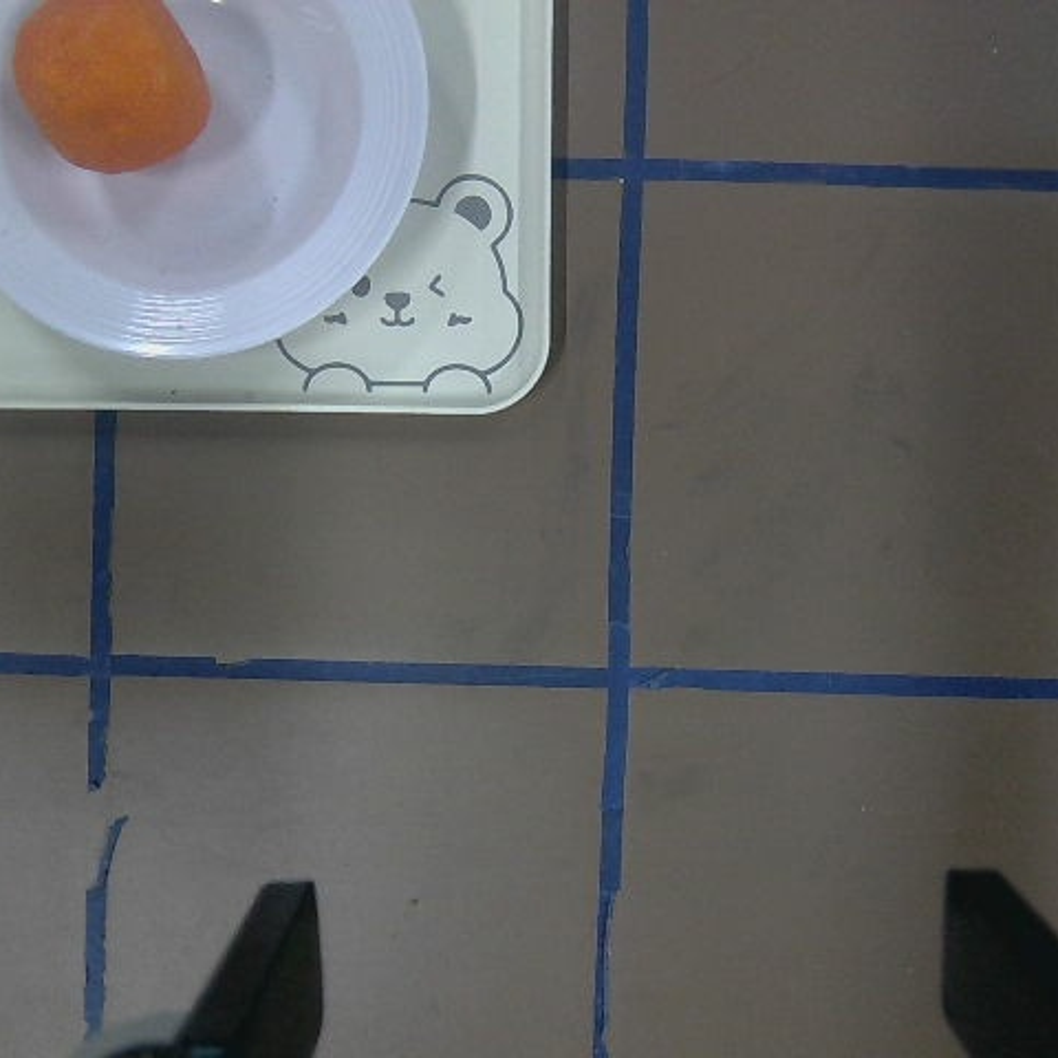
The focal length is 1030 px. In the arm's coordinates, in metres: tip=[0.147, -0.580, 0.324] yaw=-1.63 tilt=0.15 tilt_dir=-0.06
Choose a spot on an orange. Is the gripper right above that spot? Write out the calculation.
Orange: pixel (111, 82)
Going straight down, the gripper lands at: (577, 675)
Gap right in the picture ≈ -0.182 m
Gap up in the picture ≈ 0.247 m
Picture right, in the arm's axes = (cos(yaw), sin(yaw)) = (cos(-1.63), sin(-1.63)) = (-0.059, -0.998)
Picture up, in the arm's axes = (-sin(yaw), cos(yaw)) = (0.998, -0.059)
Move = gap right × picture right + gap up × picture up = -0.182 × (-0.059, -0.998) + 0.247 × (0.998, -0.059) = (0.257, 0.167) m
New position = tip + move = (0.147, -0.580) + (0.257, 0.167) = (0.404, -0.413) m
Distance to move = √(0.257² + 0.167²) = 0.306 m
Lined up (within 0.02 m)? 0.306 ≥ 0.02, so no
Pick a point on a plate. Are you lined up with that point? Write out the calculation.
Plate: pixel (208, 252)
Going straight down, the gripper lands at: (577, 675)
Gap right in the picture ≈ -0.168 m
Gap up in the picture ≈ 0.201 m
Picture right, in the arm's axes = (cos(yaw), sin(yaw)) = (cos(-1.63), sin(-1.63)) = (-0.059, -0.998)
Picture up, in the arm's axes = (-sin(yaw), cos(yaw)) = (0.998, -0.059)
Move = gap right × picture right + gap up × picture up = -0.168 × (-0.059, -0.998) + 0.201 × (0.998, -0.059) = (0.211, 0.156) m
New position = tip + move = (0.147, -0.580) + (0.211, 0.156) = (0.358, -0.424) m
Distance to move = √(0.211² + 0.156²) = 0.262 m
Lined up (within 0.02 m)? 0.262 ≥ 0.02, so no
